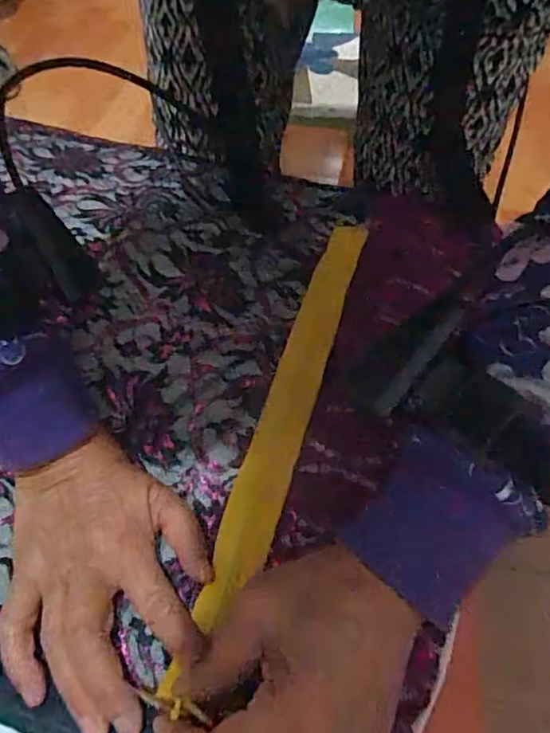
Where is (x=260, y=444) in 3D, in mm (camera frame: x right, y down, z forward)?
(-9, 46, 337)

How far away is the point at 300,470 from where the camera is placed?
329mm

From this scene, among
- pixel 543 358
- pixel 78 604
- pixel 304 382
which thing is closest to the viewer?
pixel 543 358

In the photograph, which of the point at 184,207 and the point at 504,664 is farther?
the point at 184,207

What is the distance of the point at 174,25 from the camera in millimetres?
477

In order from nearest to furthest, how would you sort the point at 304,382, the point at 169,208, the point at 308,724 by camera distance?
the point at 308,724
the point at 304,382
the point at 169,208

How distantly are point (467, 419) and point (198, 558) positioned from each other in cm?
16.2

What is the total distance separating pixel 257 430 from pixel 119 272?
16.4 centimetres

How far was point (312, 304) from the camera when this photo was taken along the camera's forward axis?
1.328ft

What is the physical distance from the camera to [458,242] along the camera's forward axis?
19.07 inches

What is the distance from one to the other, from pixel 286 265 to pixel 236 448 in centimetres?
17.1

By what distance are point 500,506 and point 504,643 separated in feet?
0.202

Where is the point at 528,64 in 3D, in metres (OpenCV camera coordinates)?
(0.203, -0.242, 0.460)

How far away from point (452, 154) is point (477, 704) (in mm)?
401

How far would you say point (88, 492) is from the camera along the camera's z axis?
0.314 metres

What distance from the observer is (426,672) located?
0.263 m

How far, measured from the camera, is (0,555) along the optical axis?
322mm

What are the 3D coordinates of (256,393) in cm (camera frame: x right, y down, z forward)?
(-1.2, 1.7, 36.0)

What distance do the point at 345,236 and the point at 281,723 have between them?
1.193ft

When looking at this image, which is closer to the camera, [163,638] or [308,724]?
[308,724]

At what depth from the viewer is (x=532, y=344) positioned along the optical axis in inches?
9.84

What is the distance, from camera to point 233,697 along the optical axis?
22.5 centimetres
